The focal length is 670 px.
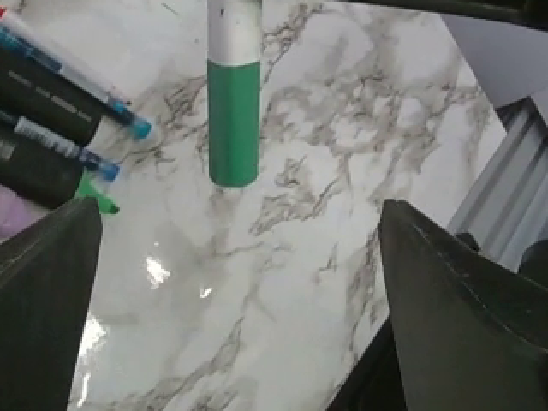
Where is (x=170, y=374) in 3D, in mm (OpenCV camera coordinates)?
(-54, 87, 358)

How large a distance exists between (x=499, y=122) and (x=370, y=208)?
0.23 m

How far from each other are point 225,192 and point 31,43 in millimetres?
141

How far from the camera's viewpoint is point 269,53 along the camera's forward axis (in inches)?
18.03

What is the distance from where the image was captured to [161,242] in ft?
1.22

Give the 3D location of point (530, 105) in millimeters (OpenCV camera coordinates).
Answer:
(266, -104, 690)

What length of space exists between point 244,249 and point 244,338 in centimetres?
5.1

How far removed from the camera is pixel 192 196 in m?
0.39

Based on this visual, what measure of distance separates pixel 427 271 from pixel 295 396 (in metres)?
0.31

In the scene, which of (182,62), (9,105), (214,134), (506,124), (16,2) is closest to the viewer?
(214,134)

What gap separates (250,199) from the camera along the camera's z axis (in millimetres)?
420

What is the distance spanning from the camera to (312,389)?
421 mm

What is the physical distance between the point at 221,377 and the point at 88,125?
15.5 centimetres

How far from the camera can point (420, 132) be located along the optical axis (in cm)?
55.8

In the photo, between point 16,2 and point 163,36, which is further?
point 163,36

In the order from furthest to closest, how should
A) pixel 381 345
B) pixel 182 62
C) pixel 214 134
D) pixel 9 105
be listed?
pixel 381 345, pixel 182 62, pixel 9 105, pixel 214 134

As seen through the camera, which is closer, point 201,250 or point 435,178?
point 201,250

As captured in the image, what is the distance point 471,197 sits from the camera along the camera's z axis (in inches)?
23.05

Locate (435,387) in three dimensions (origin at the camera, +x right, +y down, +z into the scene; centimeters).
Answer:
(2.6, 2.9, 11.0)

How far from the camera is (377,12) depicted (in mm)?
555

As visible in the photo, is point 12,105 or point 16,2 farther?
point 16,2

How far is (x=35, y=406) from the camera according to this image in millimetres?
115

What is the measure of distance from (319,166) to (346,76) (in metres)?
0.09
